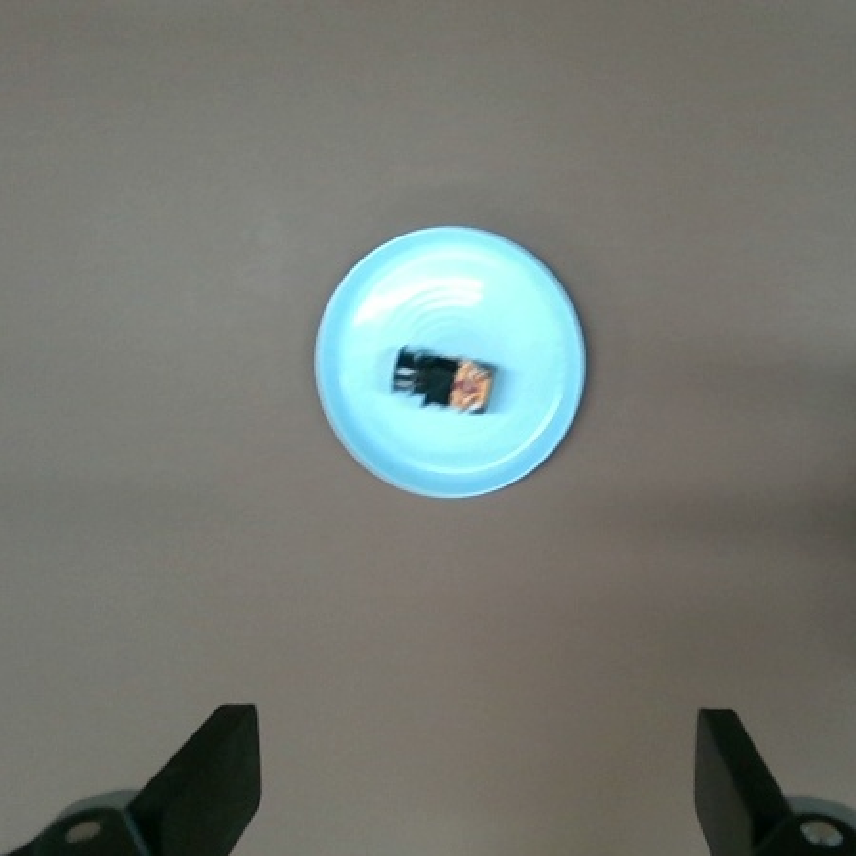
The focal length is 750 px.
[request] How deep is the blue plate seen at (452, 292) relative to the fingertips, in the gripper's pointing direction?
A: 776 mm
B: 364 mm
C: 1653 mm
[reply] B
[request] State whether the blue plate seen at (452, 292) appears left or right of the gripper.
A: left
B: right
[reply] A
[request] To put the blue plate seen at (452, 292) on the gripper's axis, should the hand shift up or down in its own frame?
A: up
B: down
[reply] A
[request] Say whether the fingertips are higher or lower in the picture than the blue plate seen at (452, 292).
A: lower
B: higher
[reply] A
